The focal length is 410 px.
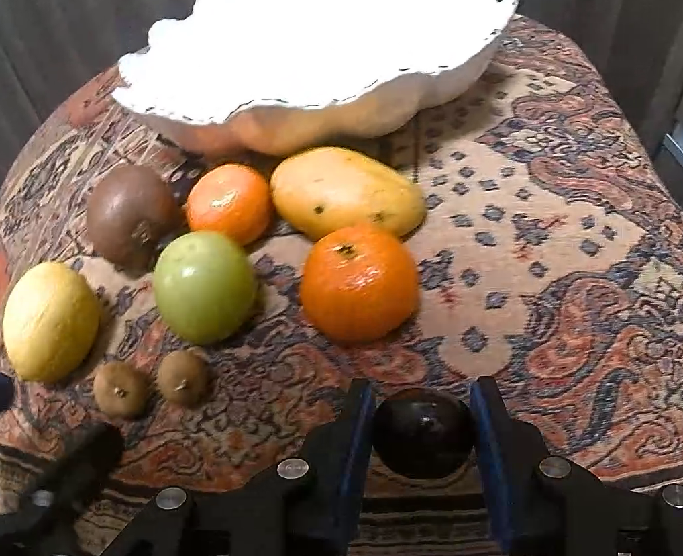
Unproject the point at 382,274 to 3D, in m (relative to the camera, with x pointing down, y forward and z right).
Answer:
(-0.001, 0.150, 0.015)

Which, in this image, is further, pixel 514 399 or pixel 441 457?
pixel 514 399

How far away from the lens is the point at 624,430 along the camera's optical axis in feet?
0.41

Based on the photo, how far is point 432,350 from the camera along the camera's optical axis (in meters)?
0.16

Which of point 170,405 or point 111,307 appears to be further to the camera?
point 111,307

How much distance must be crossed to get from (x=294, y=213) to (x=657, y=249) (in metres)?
0.18

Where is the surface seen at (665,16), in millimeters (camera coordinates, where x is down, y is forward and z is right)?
(-255, 240, 288)

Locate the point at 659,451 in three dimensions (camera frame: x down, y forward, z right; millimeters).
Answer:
(70, 117, 122)

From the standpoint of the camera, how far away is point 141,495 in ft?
0.49

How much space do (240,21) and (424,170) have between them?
0.25 m

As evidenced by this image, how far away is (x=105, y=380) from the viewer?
15.8 centimetres

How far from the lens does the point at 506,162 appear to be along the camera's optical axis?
0.22 meters

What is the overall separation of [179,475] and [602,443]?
0.17 metres

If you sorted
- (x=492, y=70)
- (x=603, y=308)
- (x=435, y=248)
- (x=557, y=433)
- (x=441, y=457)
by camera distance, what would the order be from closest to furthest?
1. (x=441, y=457)
2. (x=557, y=433)
3. (x=603, y=308)
4. (x=435, y=248)
5. (x=492, y=70)

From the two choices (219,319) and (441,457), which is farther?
(219,319)

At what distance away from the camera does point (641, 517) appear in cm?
5.2

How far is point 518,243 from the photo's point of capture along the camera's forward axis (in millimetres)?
183

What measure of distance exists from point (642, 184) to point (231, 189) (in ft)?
0.75

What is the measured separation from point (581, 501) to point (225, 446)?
13.9cm

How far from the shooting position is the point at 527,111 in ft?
0.78

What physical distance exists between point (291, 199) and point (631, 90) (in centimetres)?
39.6

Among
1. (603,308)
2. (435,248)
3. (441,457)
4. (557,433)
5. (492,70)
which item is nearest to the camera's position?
(441,457)

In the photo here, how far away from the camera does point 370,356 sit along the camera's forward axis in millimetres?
168
